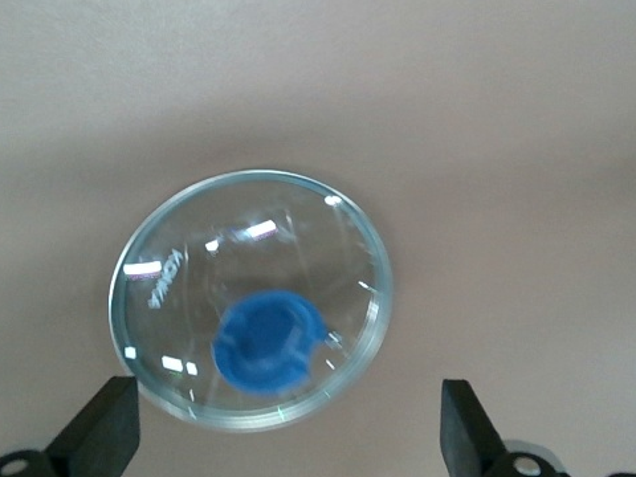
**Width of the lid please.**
17.3 centimetres

